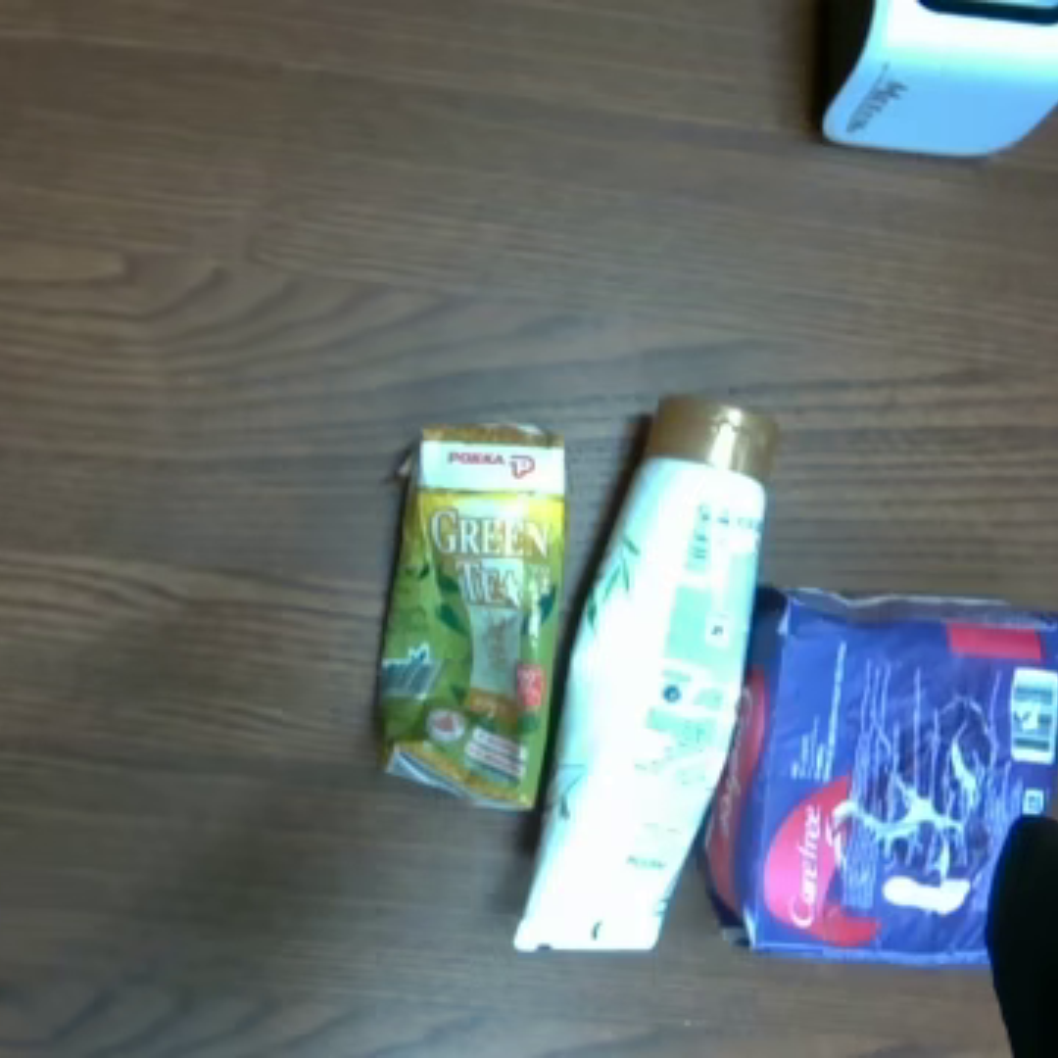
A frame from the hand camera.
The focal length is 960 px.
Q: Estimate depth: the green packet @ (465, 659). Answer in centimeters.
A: 34.2 centimeters.
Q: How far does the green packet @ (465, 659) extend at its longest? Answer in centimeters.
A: 12.9 centimeters.
